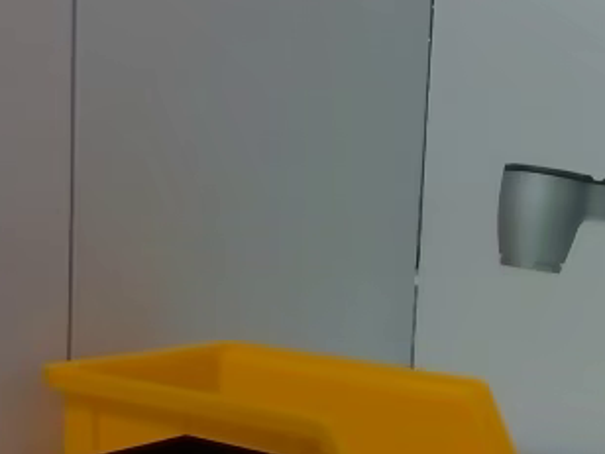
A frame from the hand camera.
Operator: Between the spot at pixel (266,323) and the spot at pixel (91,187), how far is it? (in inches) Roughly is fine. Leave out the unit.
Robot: 8
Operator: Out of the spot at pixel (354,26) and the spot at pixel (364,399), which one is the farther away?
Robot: spot at pixel (354,26)
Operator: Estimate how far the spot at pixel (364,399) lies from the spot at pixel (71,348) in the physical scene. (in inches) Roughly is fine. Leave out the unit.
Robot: 6
